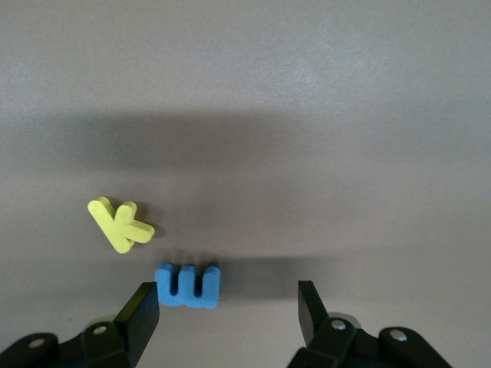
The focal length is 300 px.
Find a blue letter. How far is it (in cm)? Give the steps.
Position in the image: (187, 285)
Endpoints: (186, 306), (188, 265)
Size in pixels = sqrt((188 - 186)^2 + (306 - 265)^2) = 41 px
Actual size ≈ 2.4 cm
Distance = focal length * actual size / size in pixels = 300 * 2.4 / 41 = 17.6 cm
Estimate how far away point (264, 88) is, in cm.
14.8
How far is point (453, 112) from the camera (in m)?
0.15
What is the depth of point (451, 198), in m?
0.16
